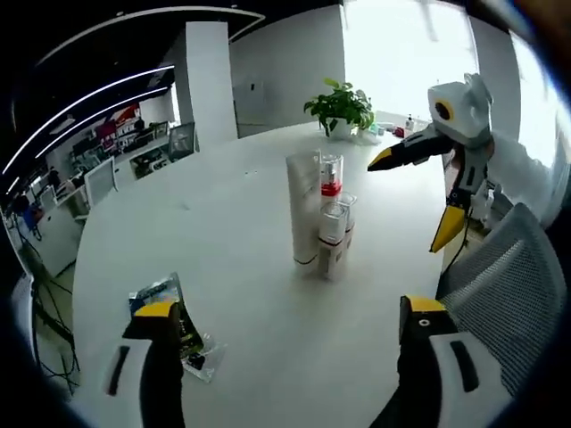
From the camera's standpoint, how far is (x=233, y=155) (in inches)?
32.69

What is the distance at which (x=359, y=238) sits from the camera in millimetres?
337

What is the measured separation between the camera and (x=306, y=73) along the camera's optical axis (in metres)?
2.17

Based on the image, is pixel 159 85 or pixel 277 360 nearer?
pixel 277 360

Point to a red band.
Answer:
(331, 190)

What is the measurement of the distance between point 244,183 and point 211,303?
0.39 m

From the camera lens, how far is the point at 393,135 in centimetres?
115.0

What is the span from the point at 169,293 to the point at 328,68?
110.91 inches

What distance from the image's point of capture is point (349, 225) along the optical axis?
23.4 cm

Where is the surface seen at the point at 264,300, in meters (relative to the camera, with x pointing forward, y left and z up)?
(0.245, 0.034, -0.122)

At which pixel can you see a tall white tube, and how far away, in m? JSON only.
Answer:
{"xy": [303, 209], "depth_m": 0.207}

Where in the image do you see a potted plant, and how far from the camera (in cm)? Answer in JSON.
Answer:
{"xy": [340, 108], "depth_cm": 83.8}

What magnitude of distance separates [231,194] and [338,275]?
0.37 metres

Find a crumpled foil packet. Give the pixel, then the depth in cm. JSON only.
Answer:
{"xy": [188, 337], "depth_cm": 19.0}

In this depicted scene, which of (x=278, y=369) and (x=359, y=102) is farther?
(x=359, y=102)

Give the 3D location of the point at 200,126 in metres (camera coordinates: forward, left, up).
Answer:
(2.340, 1.305, 1.300)

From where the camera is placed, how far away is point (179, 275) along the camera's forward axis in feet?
0.93

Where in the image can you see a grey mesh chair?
(508, 285)

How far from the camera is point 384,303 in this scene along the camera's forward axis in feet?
0.73

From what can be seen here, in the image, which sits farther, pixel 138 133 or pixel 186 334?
pixel 138 133

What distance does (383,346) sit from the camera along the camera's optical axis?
17.1 cm

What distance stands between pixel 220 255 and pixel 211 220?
0.12 m

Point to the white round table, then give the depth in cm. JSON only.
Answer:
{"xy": [224, 224], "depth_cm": 40.0}
